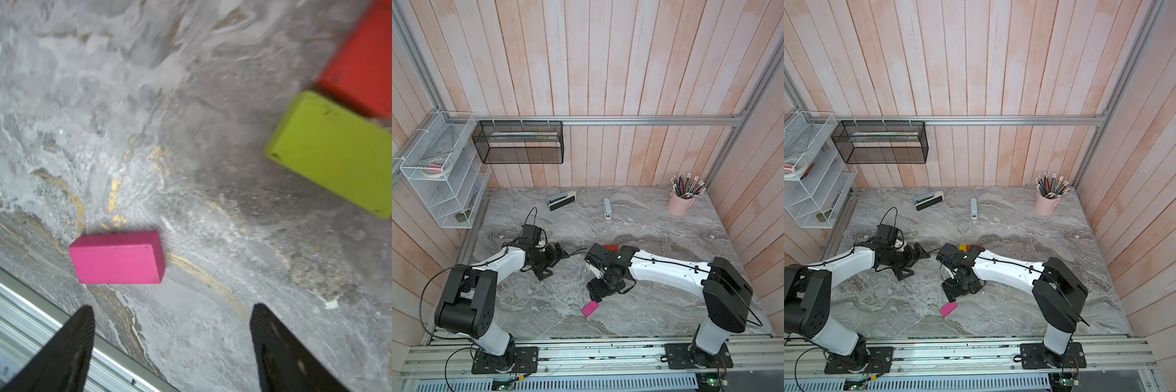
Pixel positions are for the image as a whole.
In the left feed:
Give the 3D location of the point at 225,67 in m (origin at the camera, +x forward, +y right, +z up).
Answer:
(0.109, 0.013, 0.059)

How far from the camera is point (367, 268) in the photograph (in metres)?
0.135

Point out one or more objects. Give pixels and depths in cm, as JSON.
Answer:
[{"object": "magenta block", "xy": [116, 257], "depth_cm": 13.4}]

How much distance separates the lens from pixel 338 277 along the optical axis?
0.455 ft

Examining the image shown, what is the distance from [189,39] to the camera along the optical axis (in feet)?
0.348

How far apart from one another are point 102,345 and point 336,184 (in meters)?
0.211

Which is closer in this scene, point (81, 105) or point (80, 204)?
point (81, 105)

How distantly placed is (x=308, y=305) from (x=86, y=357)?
13.0cm

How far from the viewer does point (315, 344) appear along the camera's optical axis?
0.157m

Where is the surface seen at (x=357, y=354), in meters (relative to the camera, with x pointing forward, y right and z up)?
(0.155, 0.104, -0.096)

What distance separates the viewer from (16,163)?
5.43 inches

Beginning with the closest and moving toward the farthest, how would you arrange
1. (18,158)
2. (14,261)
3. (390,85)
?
(390,85) → (18,158) → (14,261)

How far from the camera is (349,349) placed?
155 mm

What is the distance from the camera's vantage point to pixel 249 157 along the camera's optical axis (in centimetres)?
12.1

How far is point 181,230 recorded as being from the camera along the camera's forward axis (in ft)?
0.458

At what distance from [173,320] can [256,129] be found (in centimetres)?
13.9

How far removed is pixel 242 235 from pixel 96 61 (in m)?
0.123

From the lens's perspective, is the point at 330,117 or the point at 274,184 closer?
the point at 330,117
